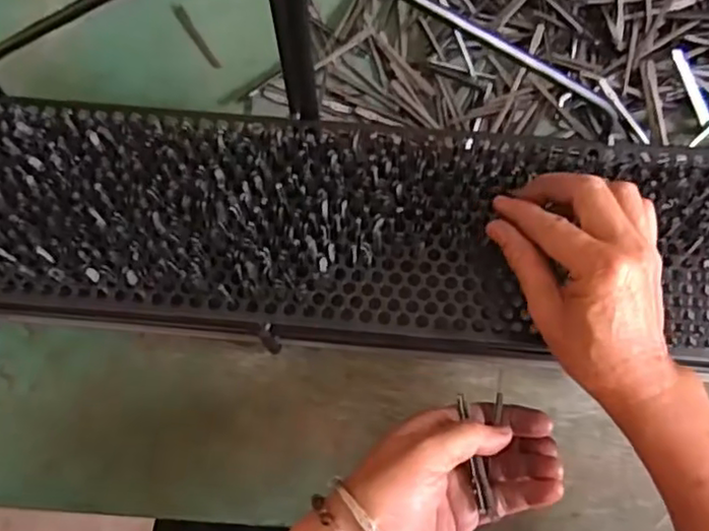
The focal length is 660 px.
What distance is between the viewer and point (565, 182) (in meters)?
0.369

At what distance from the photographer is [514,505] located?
35.5 cm

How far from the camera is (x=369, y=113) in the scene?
522 millimetres

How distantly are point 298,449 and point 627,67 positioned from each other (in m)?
0.378

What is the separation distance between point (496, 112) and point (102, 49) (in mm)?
324

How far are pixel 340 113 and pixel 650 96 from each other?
23.9cm

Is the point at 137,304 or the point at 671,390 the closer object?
the point at 671,390

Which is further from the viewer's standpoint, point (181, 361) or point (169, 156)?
point (181, 361)

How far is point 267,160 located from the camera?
428 millimetres

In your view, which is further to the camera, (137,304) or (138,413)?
(138,413)

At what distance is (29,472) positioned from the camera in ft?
1.518

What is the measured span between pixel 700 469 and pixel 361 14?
1.373ft

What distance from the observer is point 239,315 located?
412 millimetres

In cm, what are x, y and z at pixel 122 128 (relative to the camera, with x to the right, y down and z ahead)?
(-15.0, -8.8, 43.8)

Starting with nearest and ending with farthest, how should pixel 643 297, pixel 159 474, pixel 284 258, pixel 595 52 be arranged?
pixel 643 297
pixel 284 258
pixel 159 474
pixel 595 52

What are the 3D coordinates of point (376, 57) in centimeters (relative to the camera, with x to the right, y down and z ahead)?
(1.8, -16.5, 53.9)

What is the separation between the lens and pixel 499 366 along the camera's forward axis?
0.472 m

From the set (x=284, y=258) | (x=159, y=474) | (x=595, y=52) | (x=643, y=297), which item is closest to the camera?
(x=643, y=297)

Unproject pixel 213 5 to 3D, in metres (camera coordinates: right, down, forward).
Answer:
(-0.115, -0.211, 0.557)

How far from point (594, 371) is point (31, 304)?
0.342m

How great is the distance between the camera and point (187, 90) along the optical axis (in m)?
0.546

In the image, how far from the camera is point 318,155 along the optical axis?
0.432 metres

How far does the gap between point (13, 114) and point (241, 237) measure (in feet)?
0.578
